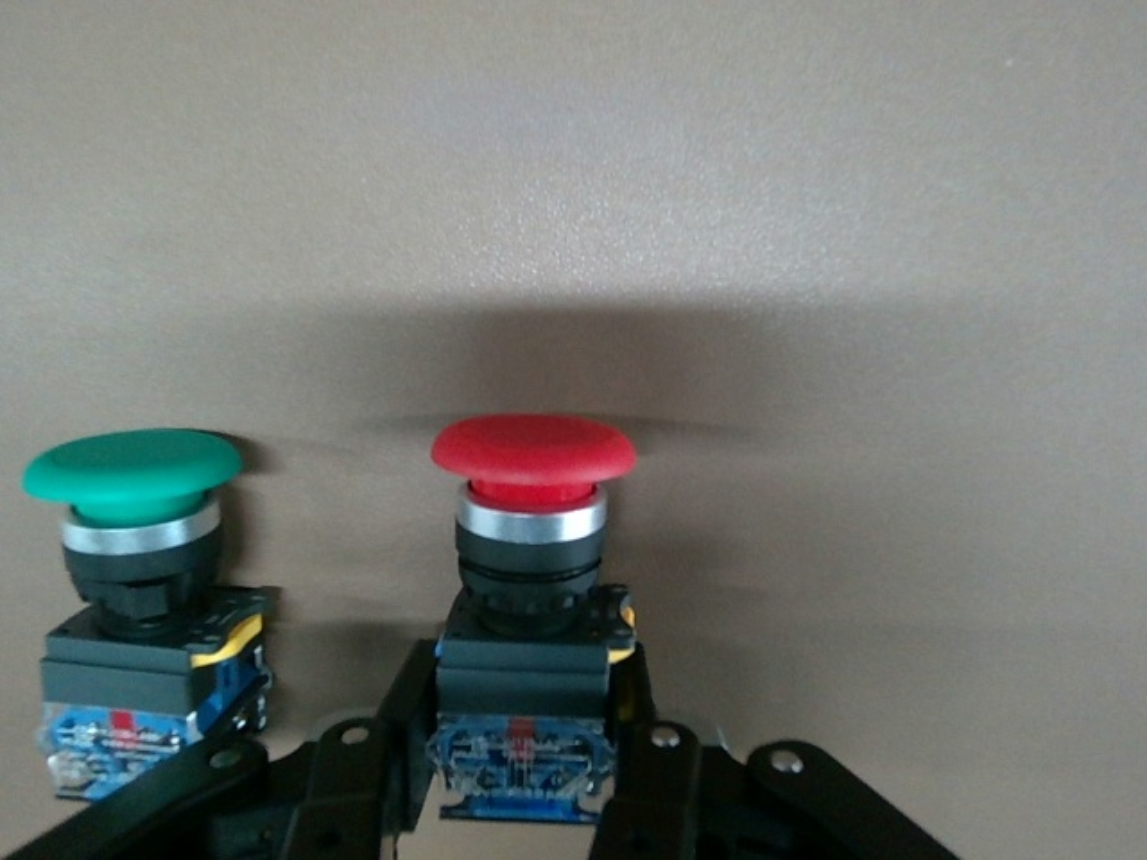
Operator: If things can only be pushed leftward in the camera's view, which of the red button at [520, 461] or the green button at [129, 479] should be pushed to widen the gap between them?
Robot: The green button
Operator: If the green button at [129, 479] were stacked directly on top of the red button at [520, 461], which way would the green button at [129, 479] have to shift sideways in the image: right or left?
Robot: Right
